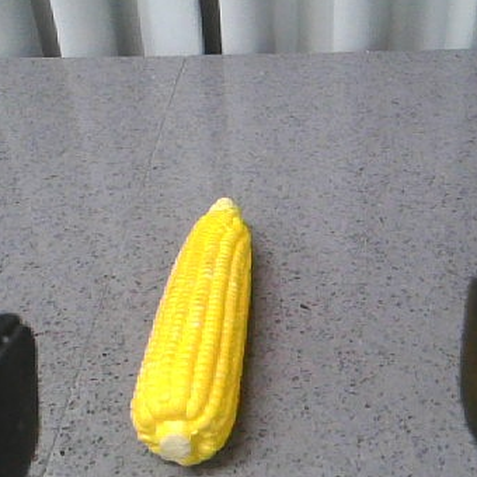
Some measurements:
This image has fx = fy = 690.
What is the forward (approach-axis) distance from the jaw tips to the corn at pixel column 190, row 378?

In the gripper's forward direction, the gap from the tips to the corn at pixel column 190, row 378 measures 0.161 m.

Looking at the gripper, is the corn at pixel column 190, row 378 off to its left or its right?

To center on the corn at pixel column 190, row 378, the arm must translate left.

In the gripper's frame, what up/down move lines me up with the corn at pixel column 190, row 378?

For the arm to point straight at the corn at pixel column 190, row 378, its up/down shift in the gripper's frame is 0.127 m down.

